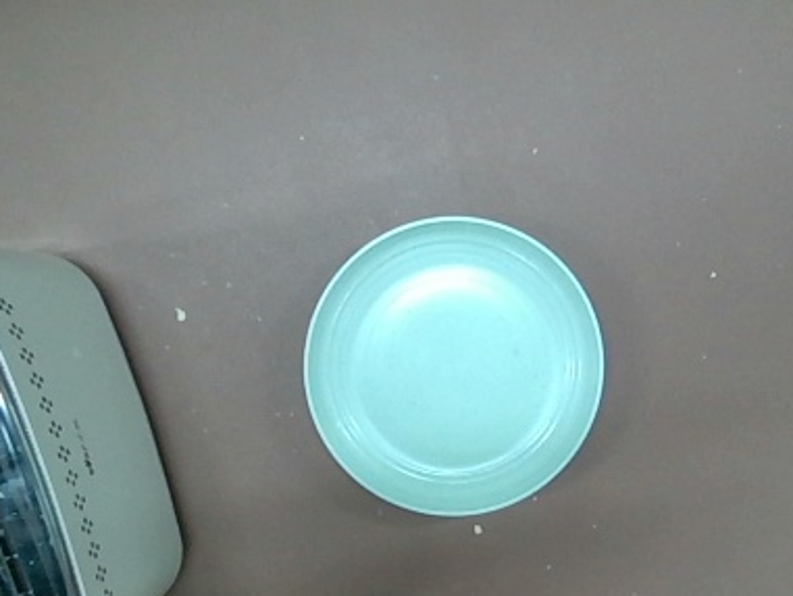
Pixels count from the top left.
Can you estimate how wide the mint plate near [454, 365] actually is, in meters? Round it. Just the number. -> 0.20
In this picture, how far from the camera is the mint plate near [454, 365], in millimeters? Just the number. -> 553
